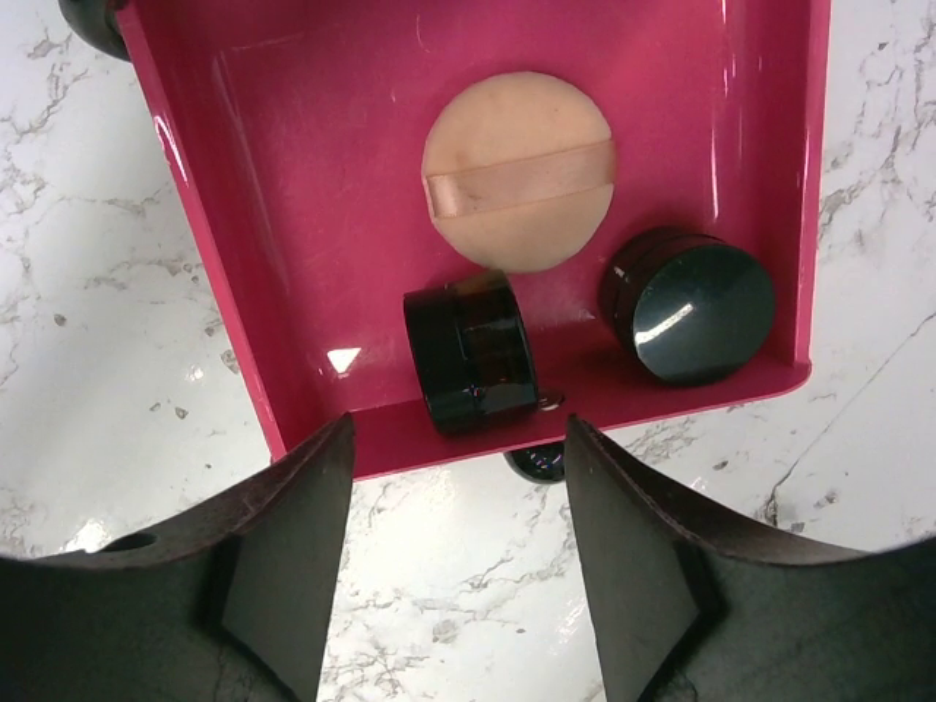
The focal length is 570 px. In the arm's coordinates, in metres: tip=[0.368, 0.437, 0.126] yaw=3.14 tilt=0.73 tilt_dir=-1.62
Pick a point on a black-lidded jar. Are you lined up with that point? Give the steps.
Black-lidded jar: at (683, 299)
Spot straight below the gripper: (456, 419)
Offset right in the picture ~ 0.068 m
Offset up in the picture ~ 0.032 m
Picture right, in the arm's axes = (cos(yaw), sin(yaw)) = (cos(3.14), sin(3.14)) = (-1.000, 0.002)
Picture up, in the arm's axes = (-sin(yaw), cos(yaw)) = (-0.002, -1.000)
Move = offset right * picture right + offset up * picture up = 0.068 * (-1.000, 0.002) + 0.032 * (-0.002, -1.000) = (-0.068, -0.032) m
New position = tip + move = (0.368, 0.437) + (-0.068, -0.032) = (0.300, 0.405) m
Distance to move = sqrt((-0.068)**2 + (-0.032)**2) = 0.075 m
Lined up (within 0.02 m)? 0.075 >= 0.02, so no
